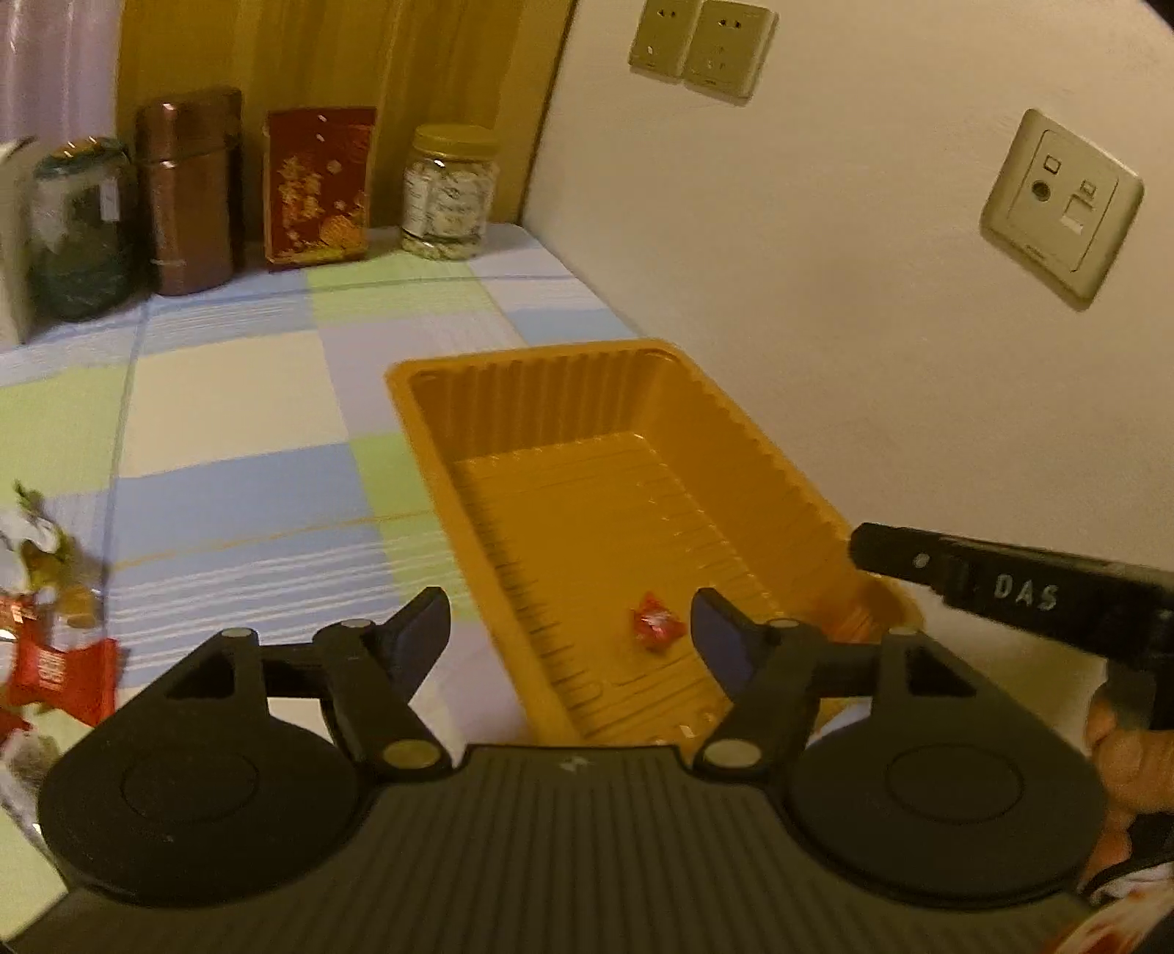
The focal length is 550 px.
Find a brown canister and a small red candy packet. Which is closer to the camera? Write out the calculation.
Brown canister: at (185, 137), depth ≈ 32.5 cm
Small red candy packet: at (654, 624), depth ≈ 27.0 cm
Compare the depths: 27.0 < 32.5
Answer: small red candy packet
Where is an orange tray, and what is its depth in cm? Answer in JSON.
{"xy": [588, 478], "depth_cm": 36.5}
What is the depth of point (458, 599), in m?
0.279
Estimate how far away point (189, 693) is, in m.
0.069
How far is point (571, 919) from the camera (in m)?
0.037
